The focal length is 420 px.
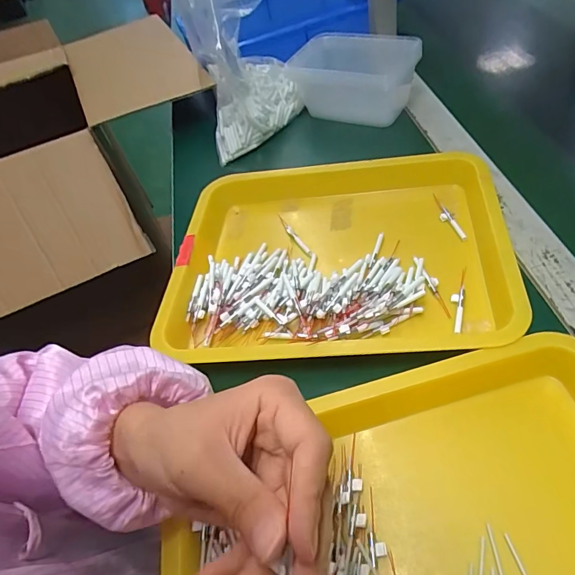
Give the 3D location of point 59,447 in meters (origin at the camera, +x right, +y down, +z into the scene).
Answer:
(-0.119, 0.086, 0.238)

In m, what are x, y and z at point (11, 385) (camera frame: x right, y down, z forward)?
(-0.187, 0.068, 0.314)

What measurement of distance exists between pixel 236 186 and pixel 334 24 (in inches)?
17.06

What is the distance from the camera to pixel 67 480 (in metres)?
0.244

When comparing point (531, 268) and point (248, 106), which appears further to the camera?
point (248, 106)

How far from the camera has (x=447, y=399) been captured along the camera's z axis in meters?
0.311

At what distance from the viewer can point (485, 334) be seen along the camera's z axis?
0.315 m

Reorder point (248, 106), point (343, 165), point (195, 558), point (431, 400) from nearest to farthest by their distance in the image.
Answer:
point (195, 558) → point (431, 400) → point (343, 165) → point (248, 106)

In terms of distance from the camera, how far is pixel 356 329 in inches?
14.58

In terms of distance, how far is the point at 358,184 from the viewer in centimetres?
50.3

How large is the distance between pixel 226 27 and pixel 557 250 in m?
0.618

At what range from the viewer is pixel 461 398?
1.023 ft

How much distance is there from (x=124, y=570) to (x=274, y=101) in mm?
592

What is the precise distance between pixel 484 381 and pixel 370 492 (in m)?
0.121

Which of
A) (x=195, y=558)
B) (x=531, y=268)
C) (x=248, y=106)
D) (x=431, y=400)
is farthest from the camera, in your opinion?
(x=248, y=106)

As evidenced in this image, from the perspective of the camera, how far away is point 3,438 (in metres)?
0.271

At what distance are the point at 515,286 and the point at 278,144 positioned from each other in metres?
0.432

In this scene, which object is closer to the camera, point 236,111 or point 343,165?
point 343,165

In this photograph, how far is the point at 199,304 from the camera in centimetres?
43.7

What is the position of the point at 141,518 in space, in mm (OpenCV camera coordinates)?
(-82, 133, 247)

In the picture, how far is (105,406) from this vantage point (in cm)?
24.7

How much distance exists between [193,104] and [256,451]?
2.076 feet

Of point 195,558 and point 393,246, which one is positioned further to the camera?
point 393,246
